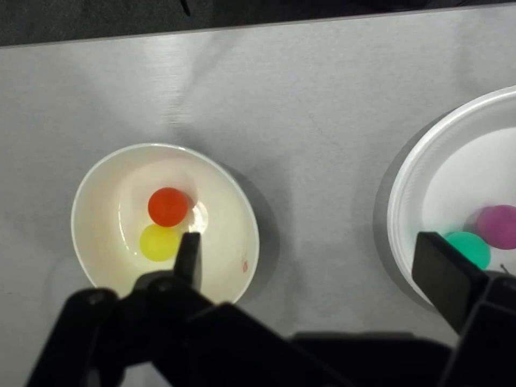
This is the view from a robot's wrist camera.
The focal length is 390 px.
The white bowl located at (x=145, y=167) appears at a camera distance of 0.39m.
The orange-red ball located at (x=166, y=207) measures 0.04m across.
